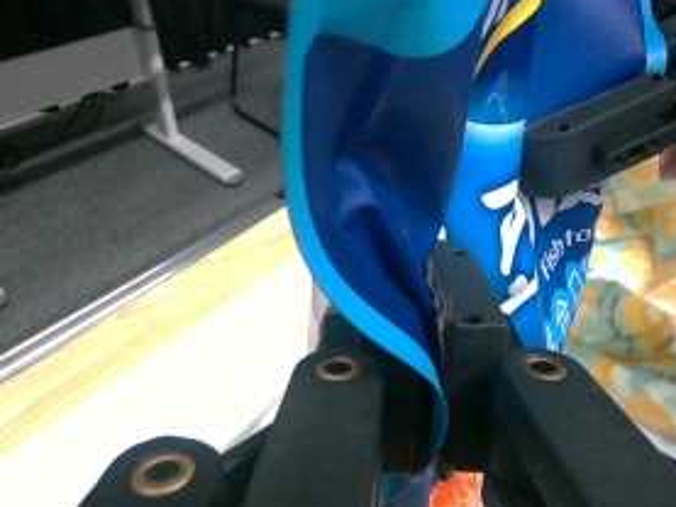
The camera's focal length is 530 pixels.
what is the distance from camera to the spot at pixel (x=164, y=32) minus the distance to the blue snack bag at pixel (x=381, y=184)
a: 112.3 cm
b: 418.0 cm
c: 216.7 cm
c: 216.7 cm
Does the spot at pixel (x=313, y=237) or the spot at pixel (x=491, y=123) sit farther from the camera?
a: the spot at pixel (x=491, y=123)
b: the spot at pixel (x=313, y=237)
a: the spot at pixel (x=491, y=123)
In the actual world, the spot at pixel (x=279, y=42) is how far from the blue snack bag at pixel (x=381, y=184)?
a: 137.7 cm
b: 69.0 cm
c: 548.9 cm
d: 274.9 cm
d: 274.9 cm
